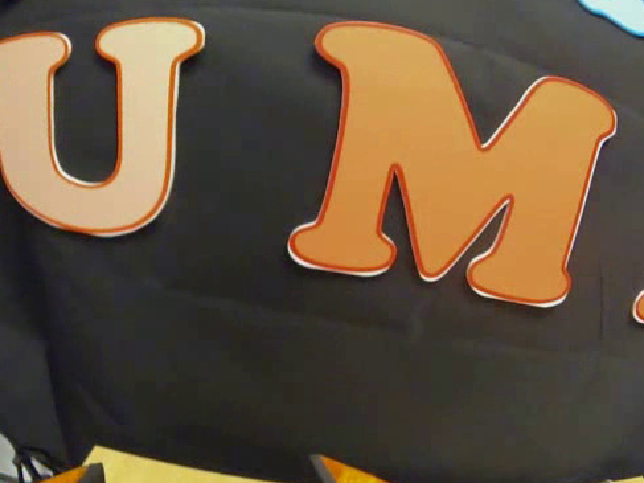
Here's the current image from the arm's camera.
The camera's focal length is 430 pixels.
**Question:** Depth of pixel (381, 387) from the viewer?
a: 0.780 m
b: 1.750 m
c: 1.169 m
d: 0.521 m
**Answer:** d: 0.521 m

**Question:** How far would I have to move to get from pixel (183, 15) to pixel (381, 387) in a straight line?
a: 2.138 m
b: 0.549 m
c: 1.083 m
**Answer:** b: 0.549 m

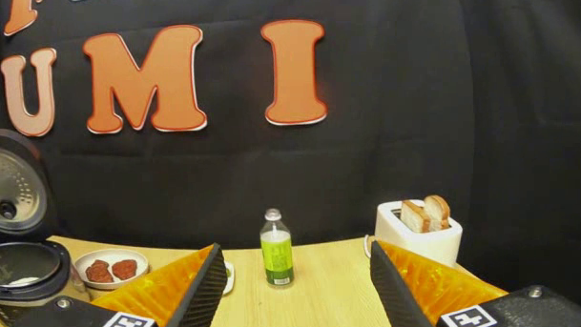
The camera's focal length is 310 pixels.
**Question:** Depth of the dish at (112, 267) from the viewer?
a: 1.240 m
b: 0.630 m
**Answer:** b: 0.630 m

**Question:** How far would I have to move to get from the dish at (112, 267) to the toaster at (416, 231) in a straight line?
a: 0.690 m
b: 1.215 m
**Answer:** a: 0.690 m

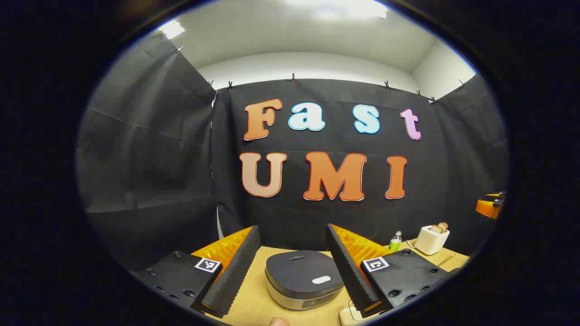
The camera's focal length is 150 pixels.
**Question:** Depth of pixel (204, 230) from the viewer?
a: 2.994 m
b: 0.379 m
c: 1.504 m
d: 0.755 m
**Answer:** d: 0.755 m

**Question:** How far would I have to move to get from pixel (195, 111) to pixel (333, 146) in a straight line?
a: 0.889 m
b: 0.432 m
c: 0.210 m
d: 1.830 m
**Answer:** a: 0.889 m

